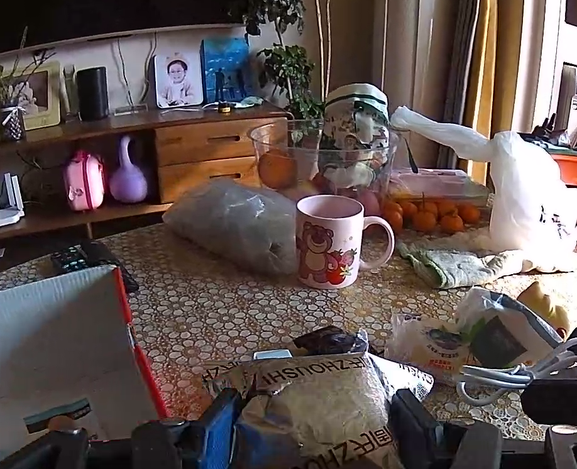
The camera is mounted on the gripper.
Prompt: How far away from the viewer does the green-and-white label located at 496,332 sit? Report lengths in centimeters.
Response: 39.0 cm

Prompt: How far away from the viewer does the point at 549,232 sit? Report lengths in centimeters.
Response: 60.4 cm

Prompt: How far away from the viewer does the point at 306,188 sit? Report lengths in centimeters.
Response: 70.2 cm

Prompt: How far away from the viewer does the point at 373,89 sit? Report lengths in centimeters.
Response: 71.6 cm

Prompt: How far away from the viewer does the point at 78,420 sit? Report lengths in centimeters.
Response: 34.7 cm

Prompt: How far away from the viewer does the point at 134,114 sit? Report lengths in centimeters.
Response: 179.2 cm

